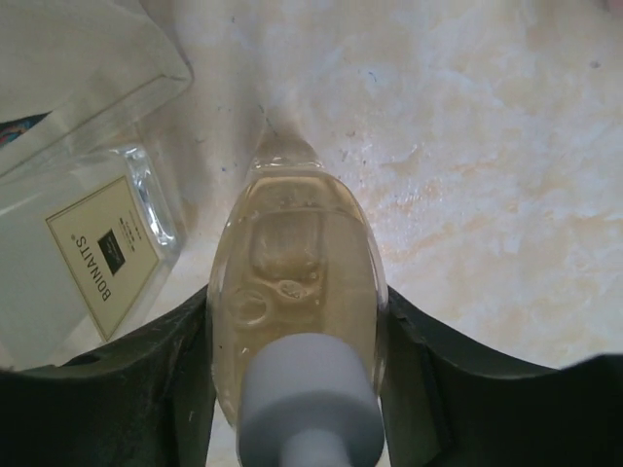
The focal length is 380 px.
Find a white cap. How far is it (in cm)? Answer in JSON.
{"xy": [310, 413], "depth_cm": 8.3}
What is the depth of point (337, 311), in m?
0.128
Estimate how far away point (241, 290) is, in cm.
13.1
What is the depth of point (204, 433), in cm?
12.2
